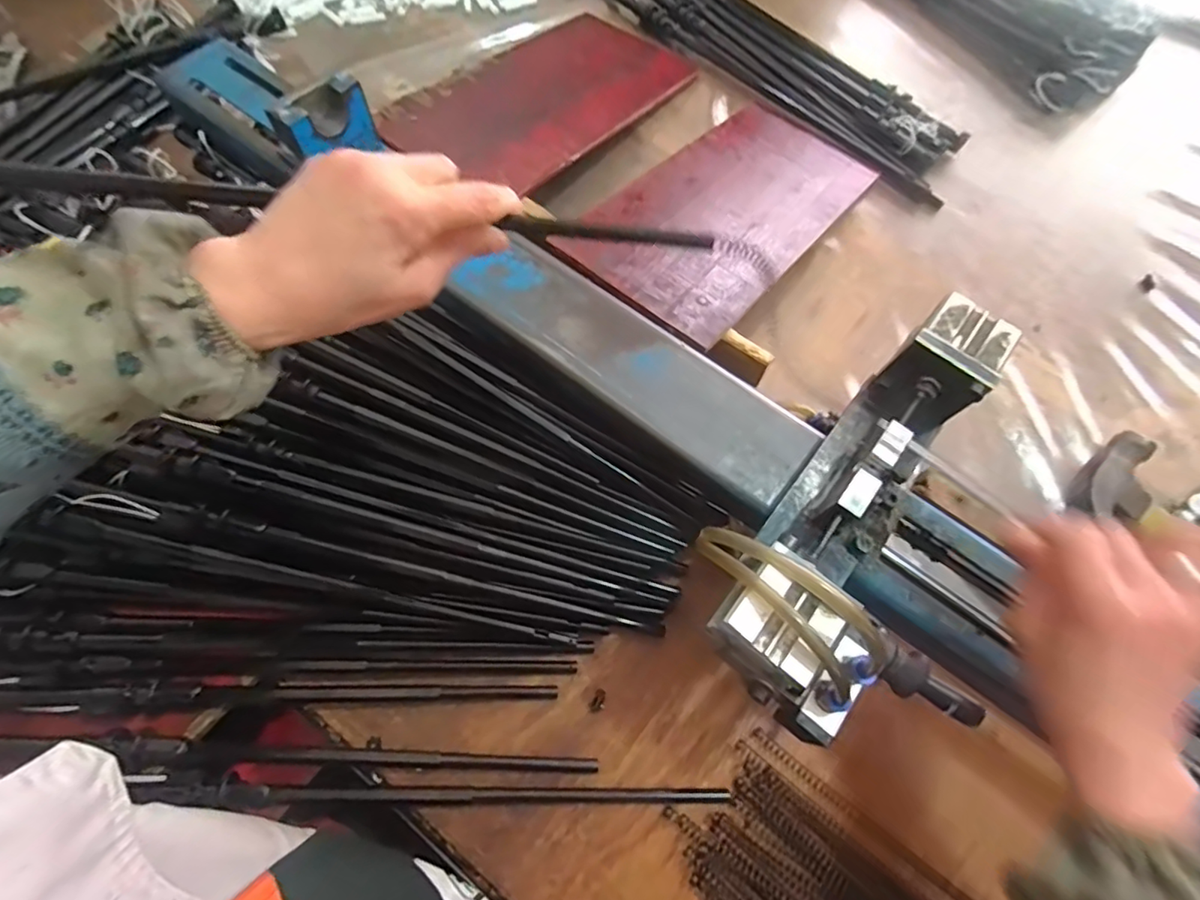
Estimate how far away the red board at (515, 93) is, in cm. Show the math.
Opposite edges: (377, 123), (694, 69)
Actual size ≈ 33.3 cm
Size in the image = sqrt((694 - 377)^2 + (123 - 69)^2) = 322 px
Focal length ≈ 560 px
Distance = focal length * actual size / size in the image = 560 * 33.3 / 322 = 57.9 cm
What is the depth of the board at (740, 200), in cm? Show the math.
Opposite edges: (797, 126), (628, 298)
Actual size ≈ 22.8 cm
Size in the image = sqrt((797 - 628)^2 + (298 - 126)^2) = 241 px
Distance = focal length * actual size / size in the image = 560 * 22.8 / 241 = 53.0 cm
